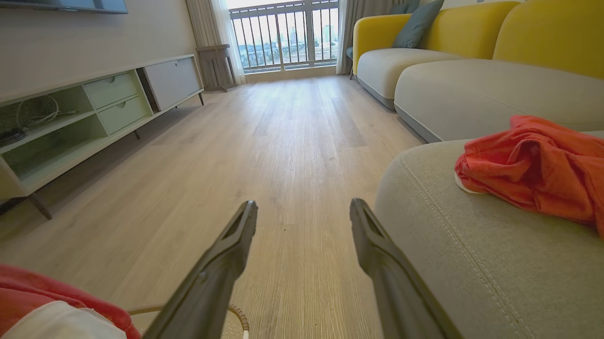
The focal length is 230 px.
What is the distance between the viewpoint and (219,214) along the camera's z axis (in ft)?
3.056

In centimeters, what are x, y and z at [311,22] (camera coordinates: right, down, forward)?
(14.9, -235.2, 370.7)

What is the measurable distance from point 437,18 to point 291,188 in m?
2.174

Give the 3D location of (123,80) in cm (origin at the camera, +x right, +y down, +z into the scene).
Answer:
(-114.3, -57.0, 147.1)

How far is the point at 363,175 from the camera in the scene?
3.513 ft

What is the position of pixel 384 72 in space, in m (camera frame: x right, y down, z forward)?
(0.623, -0.733, 1.770)

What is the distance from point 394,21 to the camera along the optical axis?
2.480 meters

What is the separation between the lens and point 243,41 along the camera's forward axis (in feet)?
12.364

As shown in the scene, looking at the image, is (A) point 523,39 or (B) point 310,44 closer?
(A) point 523,39

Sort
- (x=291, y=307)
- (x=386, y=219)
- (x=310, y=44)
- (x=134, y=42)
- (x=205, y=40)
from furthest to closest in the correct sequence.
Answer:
(x=310, y=44) > (x=205, y=40) > (x=134, y=42) > (x=291, y=307) > (x=386, y=219)

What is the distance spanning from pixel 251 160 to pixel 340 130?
0.629 metres

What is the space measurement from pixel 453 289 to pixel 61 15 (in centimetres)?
236.6

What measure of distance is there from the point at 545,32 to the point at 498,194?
59.76 inches

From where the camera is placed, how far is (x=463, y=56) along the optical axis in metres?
1.705

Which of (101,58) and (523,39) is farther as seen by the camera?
(101,58)

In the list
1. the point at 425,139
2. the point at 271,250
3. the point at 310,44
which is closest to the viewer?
the point at 271,250

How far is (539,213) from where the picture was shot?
0.862ft

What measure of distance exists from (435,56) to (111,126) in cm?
215.5

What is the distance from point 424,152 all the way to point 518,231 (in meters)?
0.224

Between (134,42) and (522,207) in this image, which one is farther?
(134,42)

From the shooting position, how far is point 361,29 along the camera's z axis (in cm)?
258.9

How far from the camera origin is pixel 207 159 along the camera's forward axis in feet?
4.561

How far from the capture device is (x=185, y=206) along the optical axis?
1001 mm
